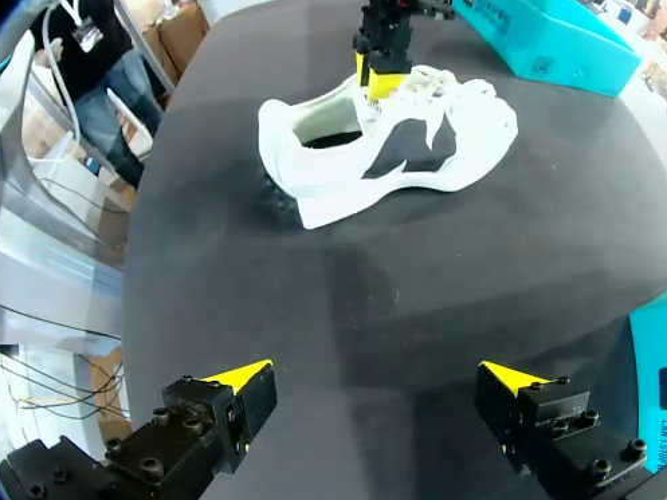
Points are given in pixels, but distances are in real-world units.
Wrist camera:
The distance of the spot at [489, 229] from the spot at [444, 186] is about 6.6 centimetres.
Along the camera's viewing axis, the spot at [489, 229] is 26.2 centimetres out.
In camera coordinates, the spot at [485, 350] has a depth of 22.3 centimetres.
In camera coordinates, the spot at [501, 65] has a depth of 35.7 centimetres.
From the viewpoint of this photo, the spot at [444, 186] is 27.4 centimetres away.
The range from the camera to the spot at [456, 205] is 27.7 centimetres.
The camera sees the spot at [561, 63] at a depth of 28.2 centimetres.
